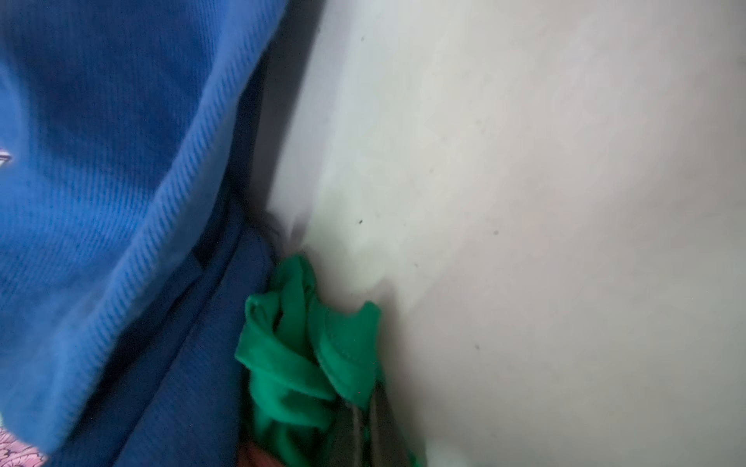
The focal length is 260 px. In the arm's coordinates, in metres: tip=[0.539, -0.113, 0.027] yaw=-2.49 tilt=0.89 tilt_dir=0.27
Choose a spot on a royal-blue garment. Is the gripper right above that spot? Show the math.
Royal-blue garment: pixel (125, 78)
Where the gripper would land: (390, 377)
Gap right in the image ≈ -0.053 m
Gap up in the image ≈ 0.101 m
Image right, in the arm's axes = (cos(yaw), sin(yaw)) = (cos(-2.49), sin(-2.49)) = (-0.795, -0.606)
Image up, in the arm's axes = (-sin(yaw), cos(yaw)) = (0.606, -0.795)
Move = gap right × image right + gap up × image up = -0.053 × (-0.795, -0.606) + 0.101 × (0.606, -0.795) = (0.103, -0.048) m
Goal = tip + move = (0.539, -0.113) + (0.103, -0.048) = (0.642, -0.161) m
Distance to move = √(0.103² + (-0.048)²) = 0.114 m
Lined up (within 0.02 m)? 0.114 ≥ 0.02, so no
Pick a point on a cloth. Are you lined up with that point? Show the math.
Cloth: pixel (307, 347)
Where the gripper would land: (390, 377)
Gap right in the image ≈ -0.020 m
Gap up in the image ≈ 0.013 m
Image right, in the arm's axes = (cos(yaw), sin(yaw)) = (cos(-2.49), sin(-2.49)) = (-0.795, -0.606)
Image up, in the arm's axes = (-sin(yaw), cos(yaw)) = (0.606, -0.795)
Move = gap right × image right + gap up × image up = -0.020 × (-0.795, -0.606) + 0.013 × (0.606, -0.795) = (0.024, 0.002) m
Goal = tip + move = (0.539, -0.113) + (0.024, 0.002) = (0.563, -0.111) m
Distance to move = √(0.024² + 0.002²) = 0.024 m
Lined up (within 0.02 m)? 0.024 ≥ 0.02, so no
